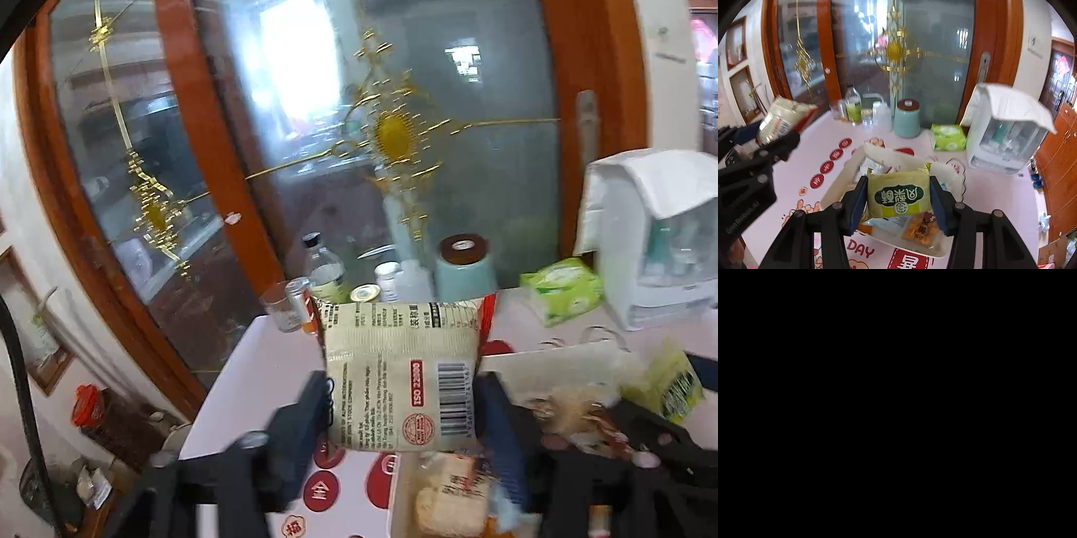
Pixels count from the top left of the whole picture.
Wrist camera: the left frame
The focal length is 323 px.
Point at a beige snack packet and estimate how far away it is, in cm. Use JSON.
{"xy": [401, 361], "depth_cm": 11.1}
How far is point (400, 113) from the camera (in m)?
0.478
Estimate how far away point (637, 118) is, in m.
0.391
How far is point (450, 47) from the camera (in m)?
0.405
